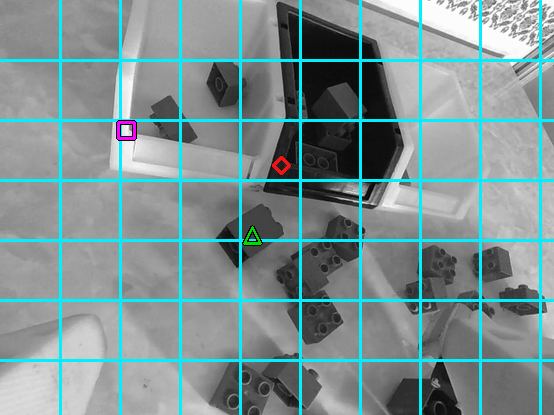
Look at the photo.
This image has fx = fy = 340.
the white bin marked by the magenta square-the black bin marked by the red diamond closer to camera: The white bin.
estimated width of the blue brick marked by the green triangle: 0.032 m.
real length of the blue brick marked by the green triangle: 0.050 m.
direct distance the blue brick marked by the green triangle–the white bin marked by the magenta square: 0.118 m.
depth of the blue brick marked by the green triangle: 0.266 m.
